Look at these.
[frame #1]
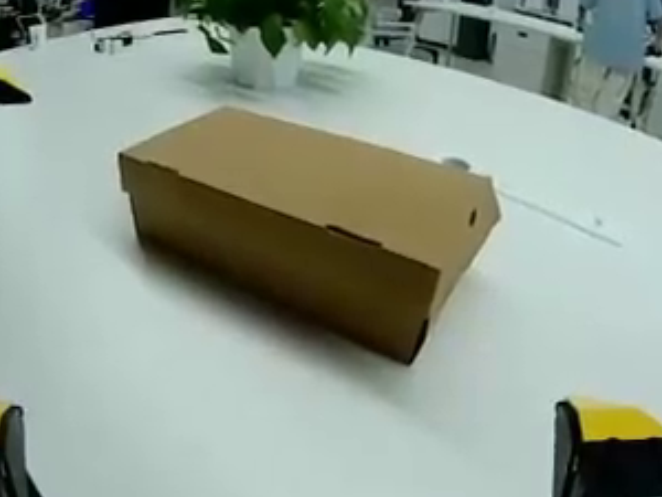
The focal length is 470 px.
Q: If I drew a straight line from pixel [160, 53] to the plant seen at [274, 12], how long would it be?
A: 556 mm.
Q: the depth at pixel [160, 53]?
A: 1127 mm.
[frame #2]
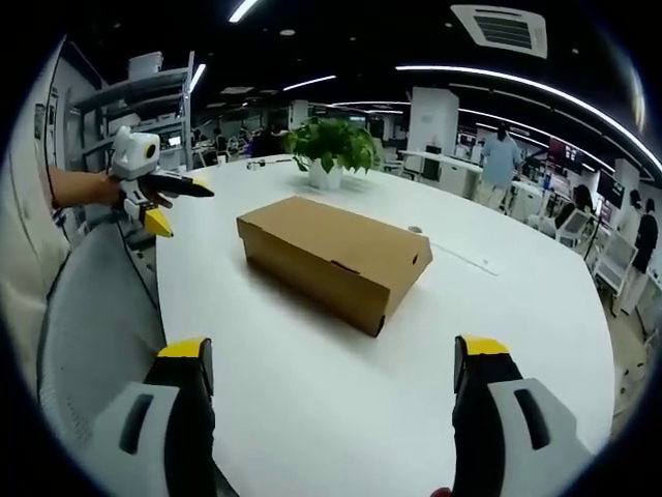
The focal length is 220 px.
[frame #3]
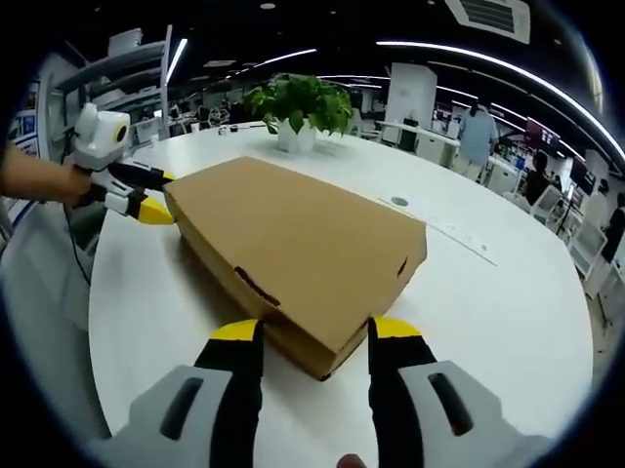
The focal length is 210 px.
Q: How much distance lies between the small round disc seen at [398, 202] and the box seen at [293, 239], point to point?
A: 348 mm.
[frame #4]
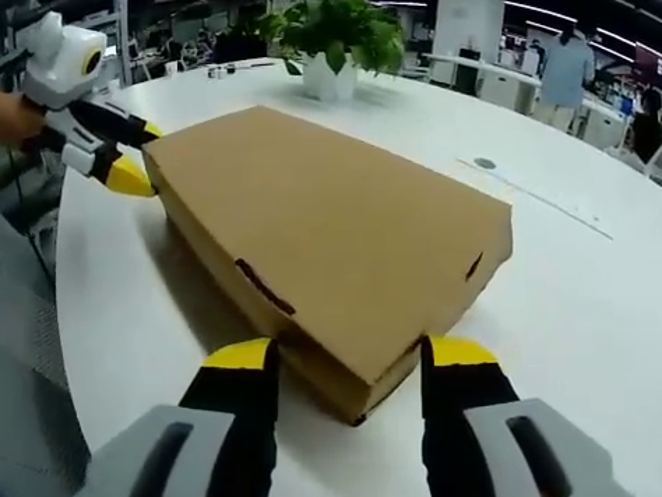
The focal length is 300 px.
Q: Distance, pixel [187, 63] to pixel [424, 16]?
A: 4751 mm.
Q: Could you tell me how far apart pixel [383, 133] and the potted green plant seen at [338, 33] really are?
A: 267 mm.
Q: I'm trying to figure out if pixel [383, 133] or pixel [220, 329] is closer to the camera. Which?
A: Pixel [220, 329].
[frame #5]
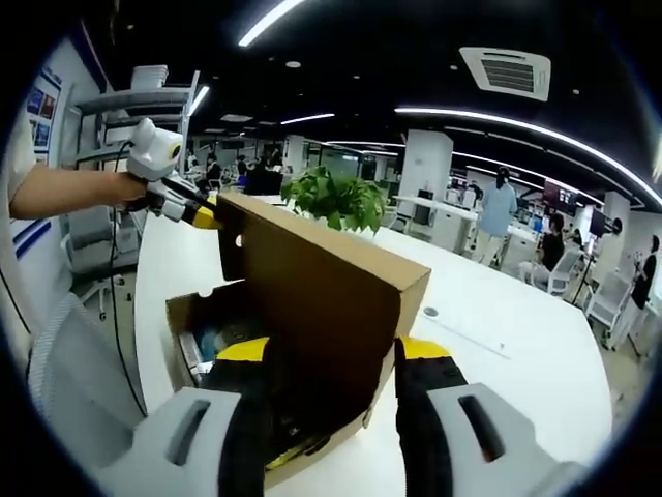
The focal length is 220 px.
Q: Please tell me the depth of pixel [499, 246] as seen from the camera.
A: 2111 mm.
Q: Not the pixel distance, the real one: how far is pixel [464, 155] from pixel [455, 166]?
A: 528 mm.
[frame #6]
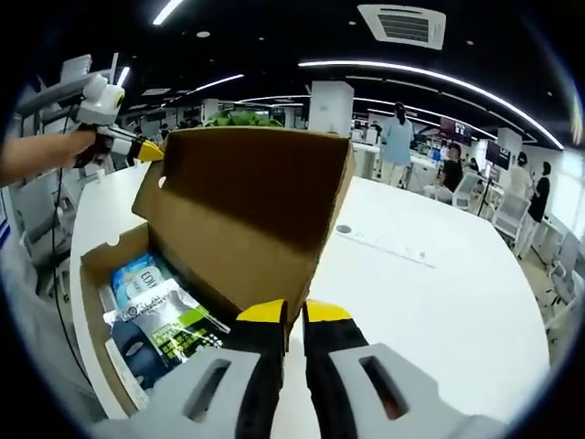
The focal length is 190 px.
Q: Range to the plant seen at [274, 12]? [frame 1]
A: 729 mm.
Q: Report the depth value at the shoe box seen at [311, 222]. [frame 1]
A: 314 mm.
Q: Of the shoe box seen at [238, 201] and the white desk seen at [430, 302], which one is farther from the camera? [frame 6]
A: The white desk.
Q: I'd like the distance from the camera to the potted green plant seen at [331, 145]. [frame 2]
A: 722 mm.
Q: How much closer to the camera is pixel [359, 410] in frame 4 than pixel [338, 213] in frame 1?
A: 211 mm.
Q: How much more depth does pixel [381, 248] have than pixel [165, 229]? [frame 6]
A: 172 mm.
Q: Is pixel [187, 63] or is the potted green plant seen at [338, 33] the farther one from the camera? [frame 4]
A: Pixel [187, 63].
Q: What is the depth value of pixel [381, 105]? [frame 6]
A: 5053 mm.
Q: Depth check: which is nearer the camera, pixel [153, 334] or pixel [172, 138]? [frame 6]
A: Pixel [153, 334].
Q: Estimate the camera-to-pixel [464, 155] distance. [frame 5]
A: 4951 mm.
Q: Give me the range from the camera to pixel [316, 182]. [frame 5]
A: 704 mm.
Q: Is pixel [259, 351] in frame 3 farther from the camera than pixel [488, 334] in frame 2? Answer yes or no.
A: No.
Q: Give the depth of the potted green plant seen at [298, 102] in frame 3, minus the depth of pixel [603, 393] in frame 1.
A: 237 mm.
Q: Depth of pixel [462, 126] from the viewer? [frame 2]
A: 4872 mm.
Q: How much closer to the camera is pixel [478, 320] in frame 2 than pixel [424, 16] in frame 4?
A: 4052 mm.
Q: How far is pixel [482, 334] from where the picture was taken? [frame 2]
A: 256 mm.
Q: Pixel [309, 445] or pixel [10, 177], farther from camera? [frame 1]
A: Pixel [10, 177].
